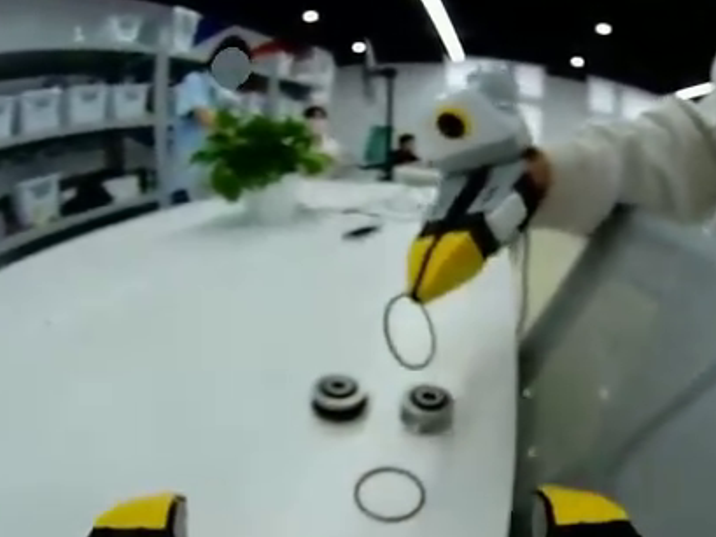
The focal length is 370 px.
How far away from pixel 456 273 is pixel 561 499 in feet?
0.491

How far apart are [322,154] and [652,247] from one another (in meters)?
0.802

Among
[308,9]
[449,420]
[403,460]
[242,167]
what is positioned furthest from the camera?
[308,9]

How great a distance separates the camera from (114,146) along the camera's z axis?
7.714 feet

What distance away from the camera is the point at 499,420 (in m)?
0.263

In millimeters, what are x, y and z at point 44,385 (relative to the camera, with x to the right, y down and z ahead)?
(-318, 103, 264)

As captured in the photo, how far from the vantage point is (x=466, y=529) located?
169 mm

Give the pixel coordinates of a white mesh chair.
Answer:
(694,420)

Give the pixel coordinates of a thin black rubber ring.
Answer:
(410, 333)

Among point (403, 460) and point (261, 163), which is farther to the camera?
point (261, 163)

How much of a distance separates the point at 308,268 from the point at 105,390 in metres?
0.375

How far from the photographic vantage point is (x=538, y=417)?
0.940 feet

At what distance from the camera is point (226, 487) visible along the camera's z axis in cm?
19.4

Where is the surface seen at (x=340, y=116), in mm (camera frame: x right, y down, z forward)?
(-243, -2213, 5086)

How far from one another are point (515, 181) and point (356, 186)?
1.555m

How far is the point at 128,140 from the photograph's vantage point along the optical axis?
2.447 meters

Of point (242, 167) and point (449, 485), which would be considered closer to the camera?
point (449, 485)

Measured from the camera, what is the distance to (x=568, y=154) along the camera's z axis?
0.285 metres

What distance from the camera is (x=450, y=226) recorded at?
0.847 ft
